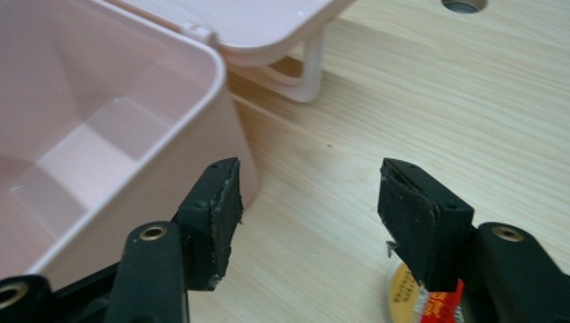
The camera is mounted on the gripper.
Which is at less depth: the box wall near (229, 135) or the point at (414, 43)?

The box wall near (229, 135).

Estimate depth: the point at (170, 128).

~28.4 cm.

Q: distance between the point at (414, 43) and the box wall near (229, 135)?

~25.5 cm.

What's farther from the viewpoint: the point at (188, 85) or the point at (172, 119)?

The point at (172, 119).

Give the depth of the point at (476, 23) relative to the camera.

~31.9 cm.

quick check: the point at (456, 269) or the point at (118, 186) closer to cam?

The point at (456, 269).

how far between the point at (476, 23) and the point at (170, 128)

~34.6 cm.

